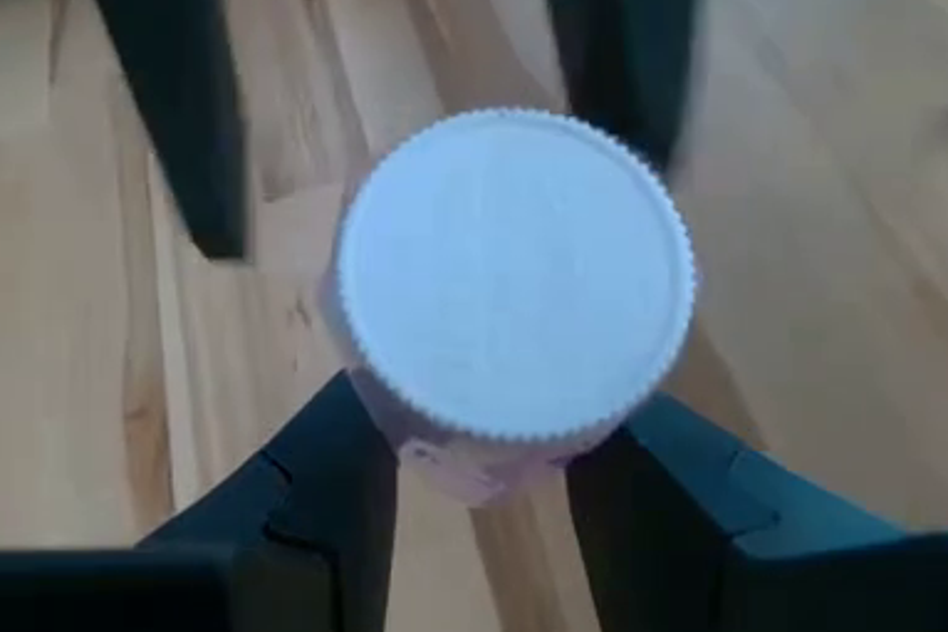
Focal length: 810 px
Q1. Teleop here, how wide is the white cap at [516, 256] so I can set the jaws? Use cm. Tell me briefly.
A1. Around 2.7 centimetres across.

Q2. How much distance separates the camera from the white cap at [516, 256]? Use cm. Tell me briefly.
A2. Somewhere near 6.1 centimetres.

